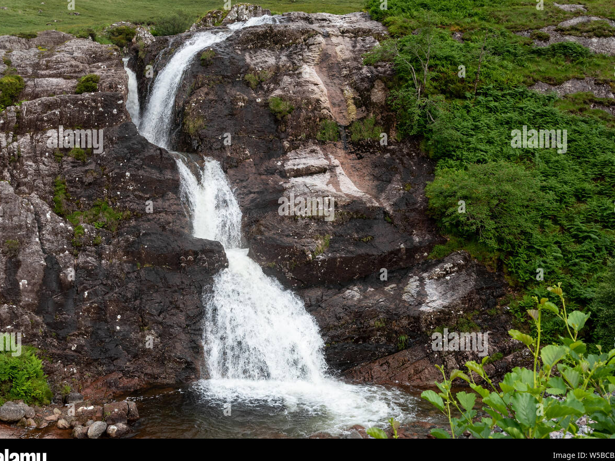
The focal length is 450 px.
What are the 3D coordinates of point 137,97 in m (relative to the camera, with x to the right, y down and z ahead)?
(-10.61, -8.29, 28.18)

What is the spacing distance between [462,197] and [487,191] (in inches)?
45.8

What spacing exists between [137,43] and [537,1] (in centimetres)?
3272

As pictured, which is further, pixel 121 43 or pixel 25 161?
pixel 121 43

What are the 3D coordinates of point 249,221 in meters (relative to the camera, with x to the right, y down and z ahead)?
(-2.76, -0.43, 21.57)

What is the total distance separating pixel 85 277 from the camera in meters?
18.5

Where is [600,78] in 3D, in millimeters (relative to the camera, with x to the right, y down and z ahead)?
(19900, -10338, 30808)

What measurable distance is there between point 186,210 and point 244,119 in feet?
23.3

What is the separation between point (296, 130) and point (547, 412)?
24377mm

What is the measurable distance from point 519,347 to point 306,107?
53.9ft

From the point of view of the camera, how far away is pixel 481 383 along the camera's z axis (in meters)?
19.0

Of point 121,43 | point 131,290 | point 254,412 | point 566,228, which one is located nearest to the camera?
point 254,412

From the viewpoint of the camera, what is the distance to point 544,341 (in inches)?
698

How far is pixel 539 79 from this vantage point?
30576mm

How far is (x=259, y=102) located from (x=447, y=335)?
16233 mm

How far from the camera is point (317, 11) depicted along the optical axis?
42.8 metres

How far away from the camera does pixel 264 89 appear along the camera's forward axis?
26.8 meters

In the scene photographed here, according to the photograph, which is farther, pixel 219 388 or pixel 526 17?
pixel 526 17

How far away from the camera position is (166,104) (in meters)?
25.9

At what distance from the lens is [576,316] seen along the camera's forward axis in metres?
2.36

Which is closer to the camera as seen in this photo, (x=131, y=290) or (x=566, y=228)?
(x=131, y=290)

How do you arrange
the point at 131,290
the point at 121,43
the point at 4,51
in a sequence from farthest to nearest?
the point at 121,43
the point at 4,51
the point at 131,290

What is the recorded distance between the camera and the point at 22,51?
26310 millimetres
